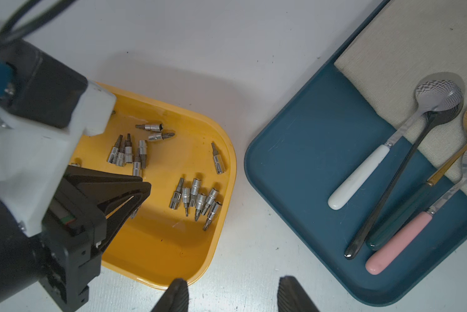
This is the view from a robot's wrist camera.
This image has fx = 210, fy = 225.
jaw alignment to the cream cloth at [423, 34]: Right: 21.9 cm, up: 10.2 cm.
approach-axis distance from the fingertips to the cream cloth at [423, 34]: 19.6 cm.
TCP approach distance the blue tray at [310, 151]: 16.8 cm.
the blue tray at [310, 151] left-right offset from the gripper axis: Right: 11.1 cm.
